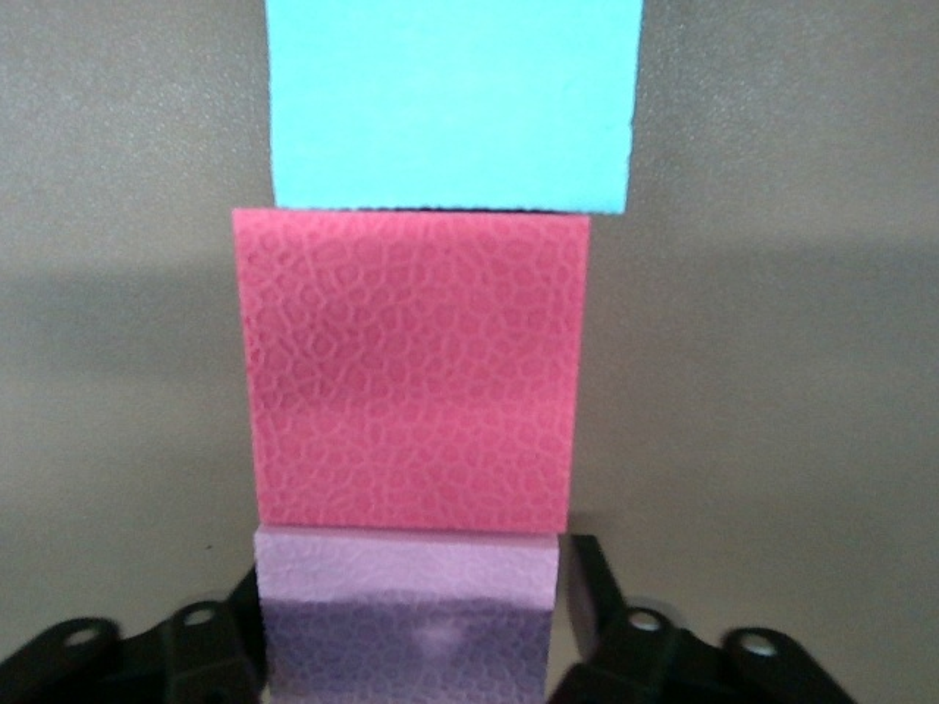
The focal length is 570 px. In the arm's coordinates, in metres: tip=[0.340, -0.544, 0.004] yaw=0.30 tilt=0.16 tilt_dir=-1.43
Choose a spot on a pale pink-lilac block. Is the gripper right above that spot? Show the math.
Pale pink-lilac block: at (408, 605)
Where the gripper would land: (441, 549)
Gap right in the picture ≈ -0.001 m
Gap up in the picture ≈ 0.027 m, after correcting for the viewing angle (in raw pixels, the point is below the landing spot)
Picture right, in the arm's axes = (cos(yaw), sin(yaw)) = (cos(0.30), sin(0.30)) = (0.955, 0.296)
Picture up, in the arm's axes = (-sin(yaw), cos(yaw)) = (-0.296, 0.955)
Move = gap right × picture right + gap up × picture up = -0.001 × (0.955, 0.296) + 0.027 × (-0.296, 0.955) = (-0.009, 0.025) m
New position = tip + move = (0.340, -0.544) + (-0.009, 0.025) = (0.331, -0.519) m
Distance to move = √((-0.009)² + 0.025²) = 0.027 m
Lined up (within 0.02 m)? 0.027 ≥ 0.02, so no
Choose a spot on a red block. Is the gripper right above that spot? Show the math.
Red block: at (411, 367)
Where the gripper would land: (441, 549)
Gap right in the picture ≈ 0.002 m
Gap up in the picture ≈ 0.075 m
Picture right, in the arm's axes = (cos(yaw), sin(yaw)) = (cos(0.30), sin(0.30)) = (0.955, 0.296)
Picture up, in the arm's axes = (-sin(yaw), cos(yaw)) = (-0.296, 0.955)
Move = gap right × picture right + gap up × picture up = 0.002 × (0.955, 0.296) + 0.075 × (-0.296, 0.955) = (-0.020, 0.072) m
New position = tip + move = (0.340, -0.544) + (-0.020, 0.072) = (0.320, -0.472) m
Distance to move = √((-0.020)² + 0.072²) = 0.075 m
Lined up (within 0.02 m)? 0.075 ≥ 0.02, so no
